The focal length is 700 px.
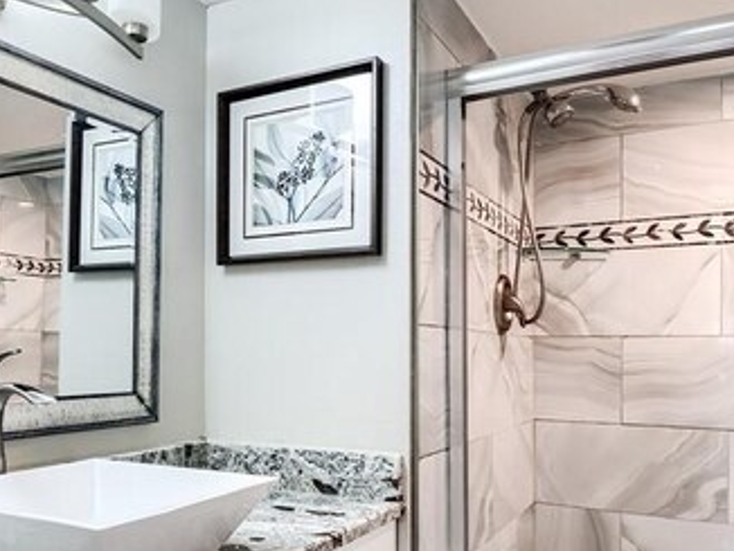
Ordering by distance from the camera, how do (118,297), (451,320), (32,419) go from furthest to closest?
(451,320), (118,297), (32,419)

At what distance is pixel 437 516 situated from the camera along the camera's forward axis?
5.83 ft

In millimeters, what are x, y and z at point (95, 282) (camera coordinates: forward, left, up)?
(1572, 633, -15)

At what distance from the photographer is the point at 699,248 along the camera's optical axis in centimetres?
269

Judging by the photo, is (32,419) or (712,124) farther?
(712,124)

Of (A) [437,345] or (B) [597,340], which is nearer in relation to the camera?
(A) [437,345]

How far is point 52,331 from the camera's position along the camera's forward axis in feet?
4.76

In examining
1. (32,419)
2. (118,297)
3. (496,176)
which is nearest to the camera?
(32,419)

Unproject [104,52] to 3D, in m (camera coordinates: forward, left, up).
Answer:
(1.64, 0.62, 0.52)

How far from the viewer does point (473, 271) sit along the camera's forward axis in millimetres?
2188

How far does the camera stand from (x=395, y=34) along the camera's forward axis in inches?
70.2

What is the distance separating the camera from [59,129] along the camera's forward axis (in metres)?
1.51

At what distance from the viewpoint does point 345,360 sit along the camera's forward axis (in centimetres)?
174

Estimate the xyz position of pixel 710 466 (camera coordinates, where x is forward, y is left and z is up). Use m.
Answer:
(2.60, -1.18, -0.68)

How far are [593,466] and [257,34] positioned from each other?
194 centimetres

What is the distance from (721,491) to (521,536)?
69 cm

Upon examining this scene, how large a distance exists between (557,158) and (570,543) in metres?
1.48

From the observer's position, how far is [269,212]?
1.85 meters

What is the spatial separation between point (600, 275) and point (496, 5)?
44.1 inches

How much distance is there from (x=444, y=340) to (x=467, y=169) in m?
0.54

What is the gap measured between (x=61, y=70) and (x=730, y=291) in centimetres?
227

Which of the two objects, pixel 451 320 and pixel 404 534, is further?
pixel 451 320

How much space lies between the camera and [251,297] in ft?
6.13
